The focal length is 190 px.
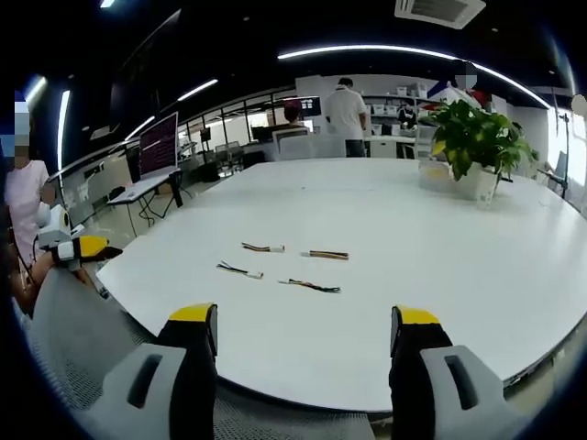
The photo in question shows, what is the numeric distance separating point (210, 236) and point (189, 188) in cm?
458.8

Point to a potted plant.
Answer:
(477, 137)

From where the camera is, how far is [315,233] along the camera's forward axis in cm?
39.3

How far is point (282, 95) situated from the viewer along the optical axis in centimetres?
490.0

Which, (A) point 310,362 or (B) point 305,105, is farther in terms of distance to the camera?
(B) point 305,105

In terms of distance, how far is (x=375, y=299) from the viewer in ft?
0.745

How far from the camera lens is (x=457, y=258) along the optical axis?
0.252 m

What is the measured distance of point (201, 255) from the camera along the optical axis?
36.7 cm

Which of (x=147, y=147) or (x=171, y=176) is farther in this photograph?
(x=147, y=147)

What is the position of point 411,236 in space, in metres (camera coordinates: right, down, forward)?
(0.219, 0.024, 0.337)

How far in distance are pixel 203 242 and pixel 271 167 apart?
785mm

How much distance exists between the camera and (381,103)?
4.477 m

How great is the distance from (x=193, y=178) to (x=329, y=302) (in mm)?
5163

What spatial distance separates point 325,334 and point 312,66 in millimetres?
6023

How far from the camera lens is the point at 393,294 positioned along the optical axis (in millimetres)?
227

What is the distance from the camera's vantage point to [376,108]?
4.507m

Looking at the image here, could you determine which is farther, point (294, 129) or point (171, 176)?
point (294, 129)

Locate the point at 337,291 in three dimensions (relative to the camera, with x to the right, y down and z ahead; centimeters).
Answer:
(5.1, 9.2, 25.2)
